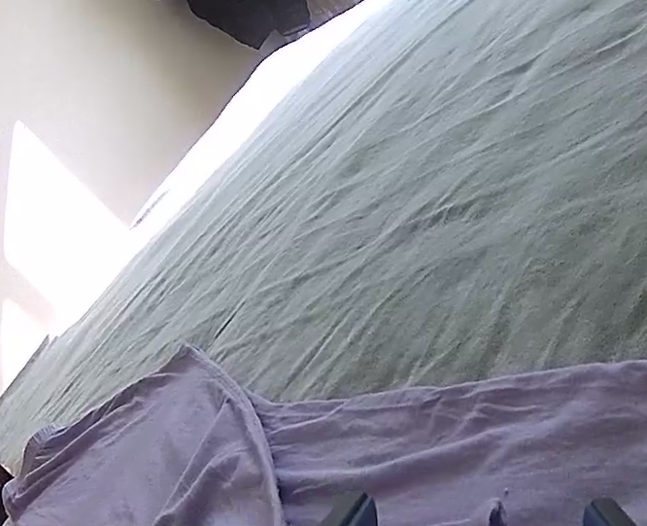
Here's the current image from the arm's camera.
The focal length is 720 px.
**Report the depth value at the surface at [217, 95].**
About 2.788 m.

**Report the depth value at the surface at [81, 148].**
About 2.389 m.

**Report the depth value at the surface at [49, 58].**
About 2.401 m.

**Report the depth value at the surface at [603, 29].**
About 0.457 m.

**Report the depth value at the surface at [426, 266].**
About 0.378 m.

